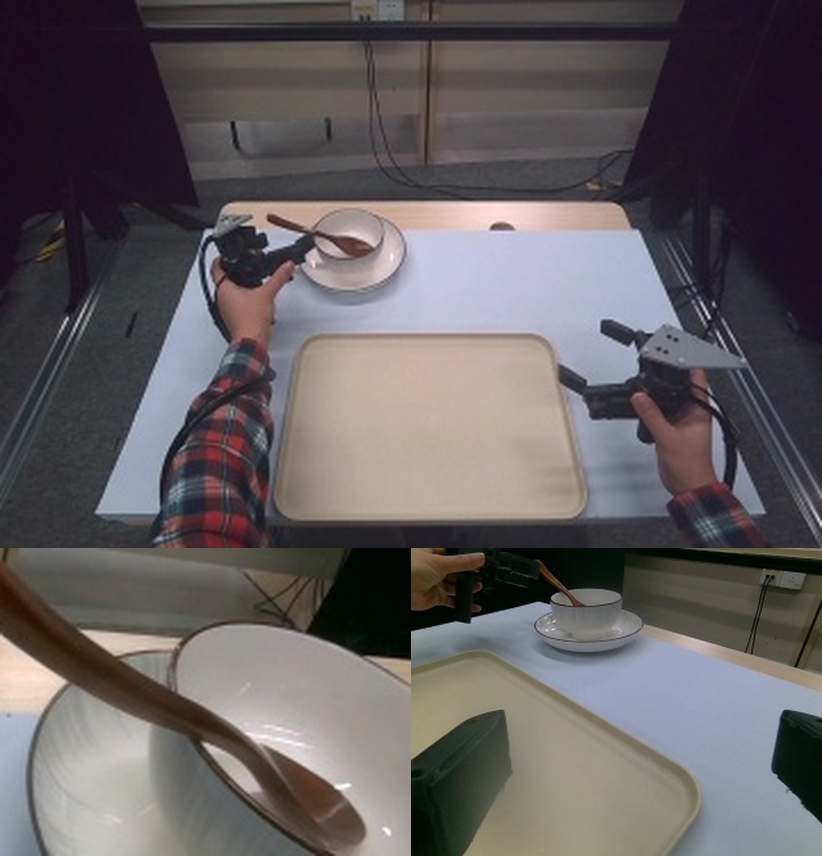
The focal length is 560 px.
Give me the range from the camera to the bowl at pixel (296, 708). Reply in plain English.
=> The camera is 22.3 cm from the bowl at pixel (296, 708).
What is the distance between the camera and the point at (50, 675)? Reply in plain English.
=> That's 29.2 cm.
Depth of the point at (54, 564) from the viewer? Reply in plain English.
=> About 166.7 cm.
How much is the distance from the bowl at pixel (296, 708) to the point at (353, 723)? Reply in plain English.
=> ~2.2 cm
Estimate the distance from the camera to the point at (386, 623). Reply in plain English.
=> About 150.9 cm.
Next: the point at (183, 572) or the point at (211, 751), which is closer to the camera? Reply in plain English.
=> The point at (211, 751) is the nearer one.
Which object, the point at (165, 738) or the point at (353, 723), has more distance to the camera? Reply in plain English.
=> The point at (353, 723), I'd say.
